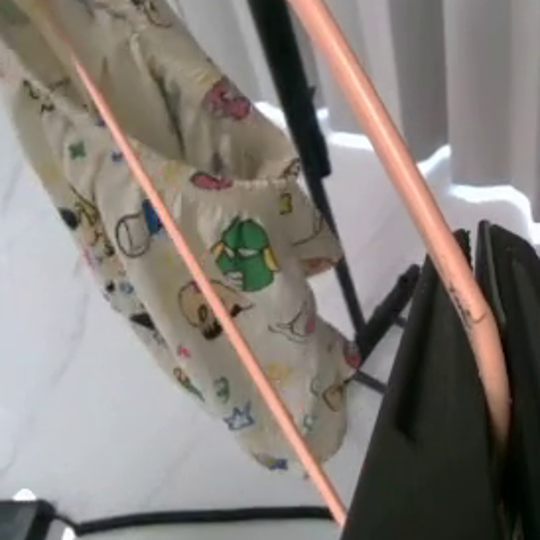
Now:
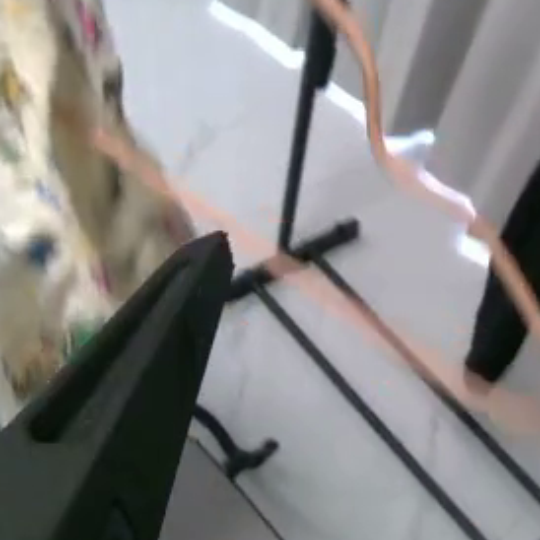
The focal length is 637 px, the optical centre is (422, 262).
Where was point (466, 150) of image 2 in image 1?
[487, 146]
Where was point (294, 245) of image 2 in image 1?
[368, 318]
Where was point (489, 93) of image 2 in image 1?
[485, 87]
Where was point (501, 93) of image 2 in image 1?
[497, 82]
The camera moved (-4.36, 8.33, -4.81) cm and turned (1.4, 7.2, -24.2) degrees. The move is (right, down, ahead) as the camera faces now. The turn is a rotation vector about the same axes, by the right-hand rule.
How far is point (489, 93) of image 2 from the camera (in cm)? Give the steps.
In image 1: (485, 87)
Lens distortion: small
Corrected for the turn = (485, 87) rotated by (-1.4, -7.2, 24.2) degrees = (469, 129)
Parallax in y = 129 − 93 = 36 px
Pixels from centre = 129 − 262 = -133 px
Depth = (focal length × move down − pixels from centre × move ahead) ÷ parallax = (637 × 8.33 − (-133) × (-4.81)) ÷ 36 = (5306.21 − 639.73) ÷ 36 = 4666.48 ÷ 36 = 129.6 cm
